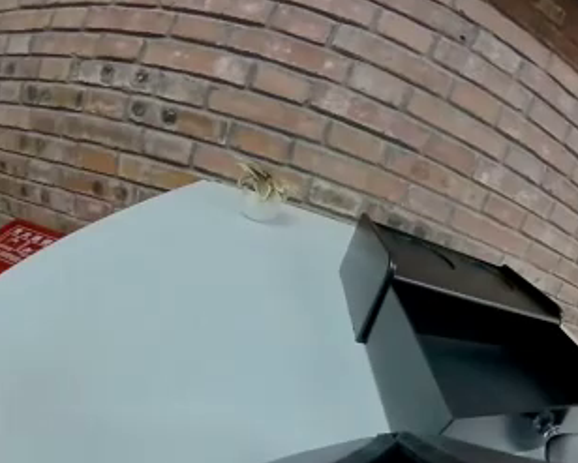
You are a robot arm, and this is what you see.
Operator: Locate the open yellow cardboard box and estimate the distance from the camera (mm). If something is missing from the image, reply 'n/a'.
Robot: n/a
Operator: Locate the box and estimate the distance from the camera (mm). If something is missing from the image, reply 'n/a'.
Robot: (x=432, y=285), 207 mm
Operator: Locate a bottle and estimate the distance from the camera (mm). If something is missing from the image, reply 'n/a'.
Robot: n/a
